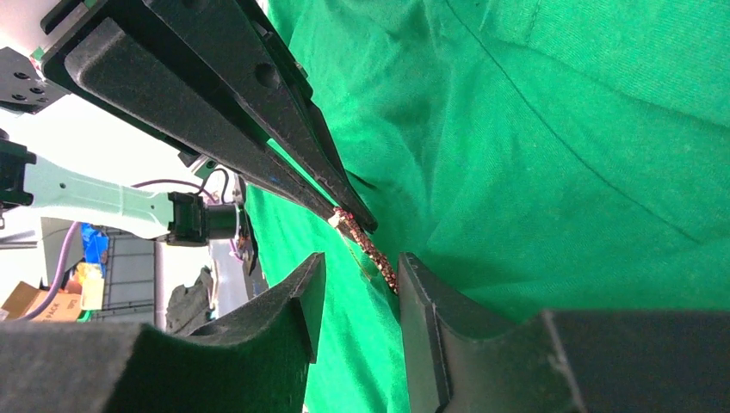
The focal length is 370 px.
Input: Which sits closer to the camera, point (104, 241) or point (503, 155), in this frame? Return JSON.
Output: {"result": "point (503, 155)"}
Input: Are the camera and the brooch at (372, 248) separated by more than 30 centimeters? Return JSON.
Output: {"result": false}
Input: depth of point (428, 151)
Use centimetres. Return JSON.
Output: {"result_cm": 20.4}
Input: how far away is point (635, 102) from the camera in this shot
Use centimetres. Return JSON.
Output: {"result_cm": 11.2}
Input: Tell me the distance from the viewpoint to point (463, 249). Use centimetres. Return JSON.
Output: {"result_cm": 17.5}
